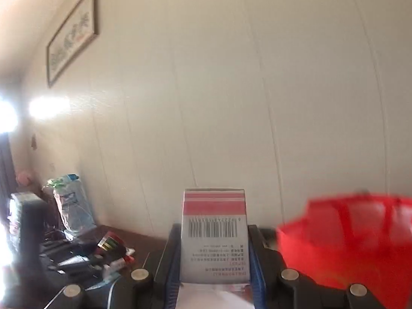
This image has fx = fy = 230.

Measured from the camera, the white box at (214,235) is 111 mm away.
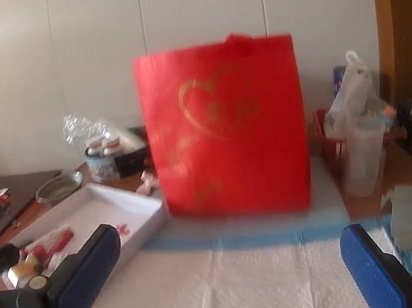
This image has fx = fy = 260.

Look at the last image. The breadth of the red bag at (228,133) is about 252 mm.
